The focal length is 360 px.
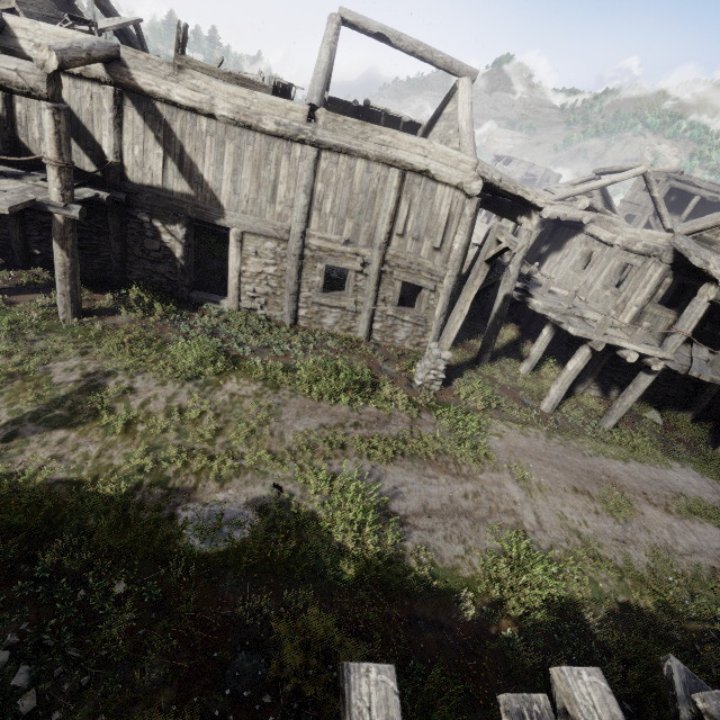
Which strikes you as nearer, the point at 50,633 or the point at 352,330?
the point at 50,633

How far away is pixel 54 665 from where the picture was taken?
3.95 meters

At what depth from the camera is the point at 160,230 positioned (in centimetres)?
1002

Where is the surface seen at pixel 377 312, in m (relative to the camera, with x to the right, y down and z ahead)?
(0.57, -1.56, 11.72)

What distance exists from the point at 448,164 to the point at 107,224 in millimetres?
9495

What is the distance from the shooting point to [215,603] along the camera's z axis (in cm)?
483

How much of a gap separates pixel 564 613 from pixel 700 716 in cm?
239

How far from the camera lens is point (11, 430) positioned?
5836mm

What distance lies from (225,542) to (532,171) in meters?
73.1

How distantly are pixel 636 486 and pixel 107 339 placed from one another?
541 inches

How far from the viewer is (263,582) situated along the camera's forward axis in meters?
5.20

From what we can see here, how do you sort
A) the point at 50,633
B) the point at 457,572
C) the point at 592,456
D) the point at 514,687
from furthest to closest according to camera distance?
the point at 592,456 > the point at 457,572 > the point at 514,687 > the point at 50,633

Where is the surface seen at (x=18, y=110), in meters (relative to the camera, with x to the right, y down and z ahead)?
(-8.08, -5.90, 8.52)

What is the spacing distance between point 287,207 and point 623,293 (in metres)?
11.9

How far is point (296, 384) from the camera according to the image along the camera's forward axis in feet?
29.3

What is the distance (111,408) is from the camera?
6.76 meters

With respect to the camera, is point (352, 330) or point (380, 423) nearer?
point (380, 423)

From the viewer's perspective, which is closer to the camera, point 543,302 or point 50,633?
point 50,633

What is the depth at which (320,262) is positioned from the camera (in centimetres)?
1077

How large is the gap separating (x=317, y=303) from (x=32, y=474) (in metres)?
7.83

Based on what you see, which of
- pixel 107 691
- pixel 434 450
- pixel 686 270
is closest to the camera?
pixel 107 691

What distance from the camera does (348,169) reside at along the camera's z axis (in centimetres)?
977

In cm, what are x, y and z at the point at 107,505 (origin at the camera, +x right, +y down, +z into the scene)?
(-374, 216, 533)
